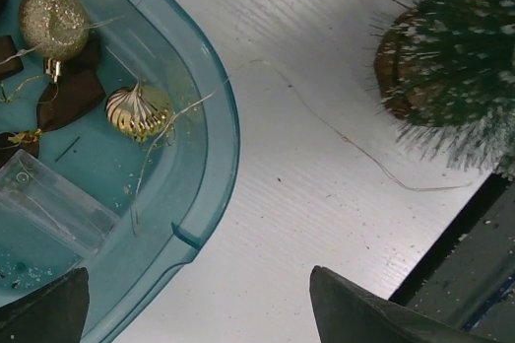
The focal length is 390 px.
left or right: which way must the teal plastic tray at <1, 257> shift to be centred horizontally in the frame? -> right
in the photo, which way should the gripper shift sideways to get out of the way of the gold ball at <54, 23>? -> right
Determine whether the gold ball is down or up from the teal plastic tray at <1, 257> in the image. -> up
